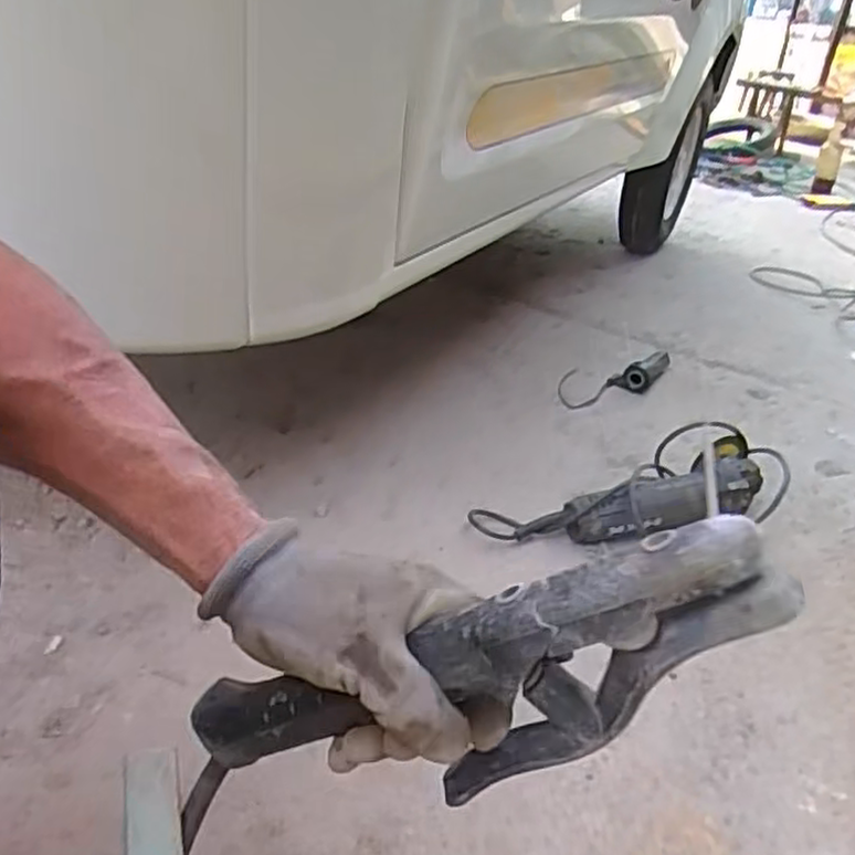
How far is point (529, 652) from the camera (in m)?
0.341
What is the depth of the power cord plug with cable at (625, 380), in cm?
133.2
